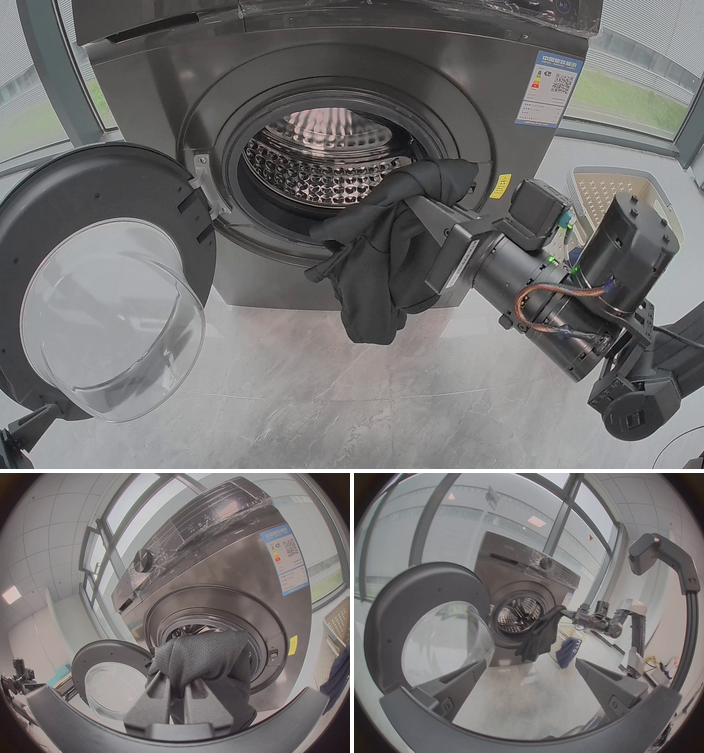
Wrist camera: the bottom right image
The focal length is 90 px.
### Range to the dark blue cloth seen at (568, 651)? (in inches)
Close to 31.6 in.

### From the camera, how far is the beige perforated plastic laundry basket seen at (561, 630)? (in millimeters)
The camera is 897 mm from the beige perforated plastic laundry basket seen at (561, 630).

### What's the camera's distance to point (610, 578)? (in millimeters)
Approximately 1578 mm.

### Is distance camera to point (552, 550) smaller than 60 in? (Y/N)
Y

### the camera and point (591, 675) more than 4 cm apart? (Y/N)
Y

